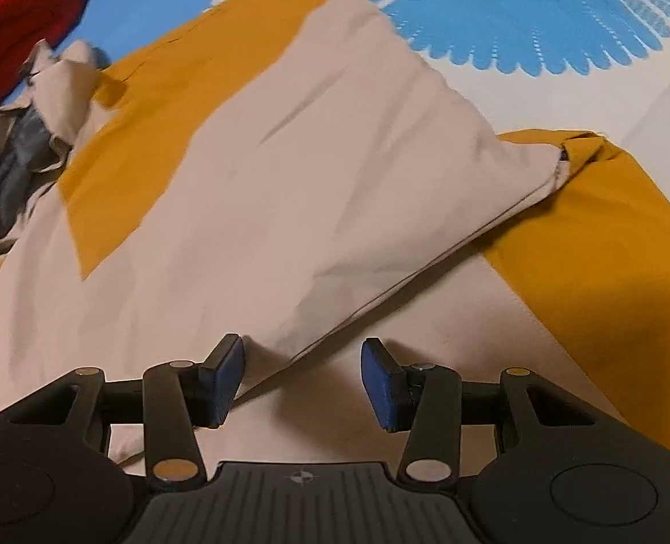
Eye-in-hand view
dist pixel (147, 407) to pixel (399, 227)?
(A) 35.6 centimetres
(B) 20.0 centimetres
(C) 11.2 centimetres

C

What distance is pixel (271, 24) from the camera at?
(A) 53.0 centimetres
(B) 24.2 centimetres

B

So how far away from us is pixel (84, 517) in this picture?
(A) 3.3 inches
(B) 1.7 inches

B

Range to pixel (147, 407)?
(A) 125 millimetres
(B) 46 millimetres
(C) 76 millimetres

C

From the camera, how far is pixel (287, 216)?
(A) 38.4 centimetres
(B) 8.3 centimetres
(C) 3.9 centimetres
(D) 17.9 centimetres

D

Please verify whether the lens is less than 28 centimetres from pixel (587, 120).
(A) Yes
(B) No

A

